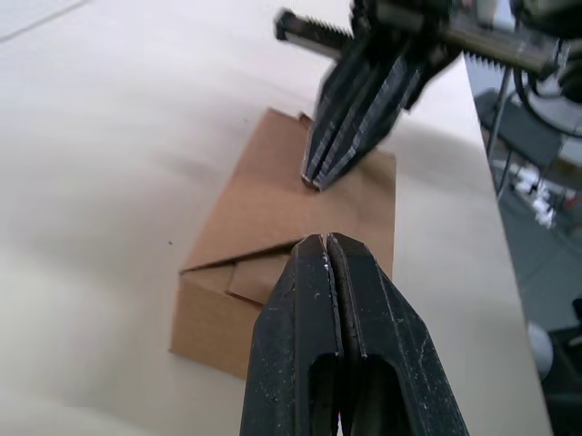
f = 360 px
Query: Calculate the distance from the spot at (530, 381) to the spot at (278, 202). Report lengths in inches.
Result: 7.1
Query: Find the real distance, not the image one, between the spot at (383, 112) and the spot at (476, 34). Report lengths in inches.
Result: 2.1
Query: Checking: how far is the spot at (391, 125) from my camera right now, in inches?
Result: 5.2
